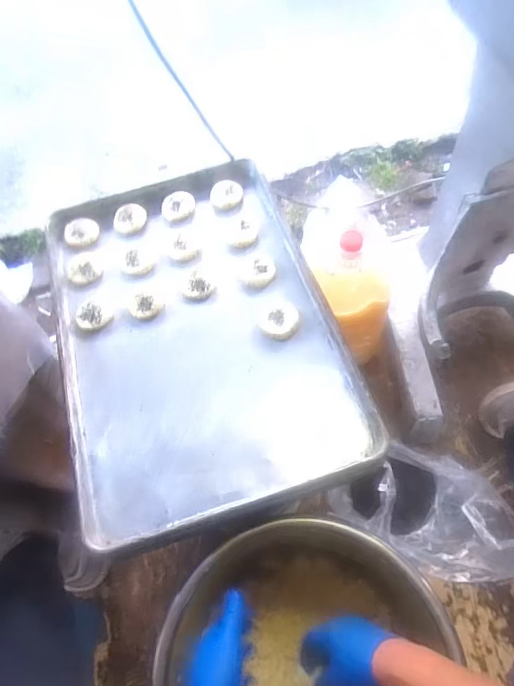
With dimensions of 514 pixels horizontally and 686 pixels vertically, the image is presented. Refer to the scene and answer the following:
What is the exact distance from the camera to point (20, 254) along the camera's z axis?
2.259 m

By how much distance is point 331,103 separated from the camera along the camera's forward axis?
232.3 centimetres

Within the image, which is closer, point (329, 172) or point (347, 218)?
point (347, 218)

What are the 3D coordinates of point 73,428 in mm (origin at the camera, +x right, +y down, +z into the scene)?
(-247, 115, 635)

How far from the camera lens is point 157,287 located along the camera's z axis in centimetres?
77.5

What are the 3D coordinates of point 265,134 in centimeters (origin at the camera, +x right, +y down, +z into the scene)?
(4.3, -105.4, 239.5)

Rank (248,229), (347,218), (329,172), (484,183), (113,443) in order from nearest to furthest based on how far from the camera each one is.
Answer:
(113,443) → (484,183) → (248,229) → (347,218) → (329,172)

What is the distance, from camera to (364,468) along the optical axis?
1.946 feet

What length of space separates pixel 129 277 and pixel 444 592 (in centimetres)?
73.3

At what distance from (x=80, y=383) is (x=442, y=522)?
629 millimetres

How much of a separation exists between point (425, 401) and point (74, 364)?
606 mm

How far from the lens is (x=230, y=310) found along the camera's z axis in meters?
0.732

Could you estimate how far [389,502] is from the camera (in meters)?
0.710

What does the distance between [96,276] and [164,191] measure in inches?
7.90

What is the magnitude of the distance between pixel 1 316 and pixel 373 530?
62.1 centimetres

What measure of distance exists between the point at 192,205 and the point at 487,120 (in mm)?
481

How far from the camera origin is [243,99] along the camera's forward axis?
2287 millimetres

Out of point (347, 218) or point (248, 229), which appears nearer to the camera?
point (248, 229)

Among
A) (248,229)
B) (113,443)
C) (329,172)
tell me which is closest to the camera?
(113,443)

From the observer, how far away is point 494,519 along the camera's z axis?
2.511 feet

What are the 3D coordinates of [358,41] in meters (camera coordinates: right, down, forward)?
(0.467, -1.381, 2.167)

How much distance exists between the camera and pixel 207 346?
0.711m
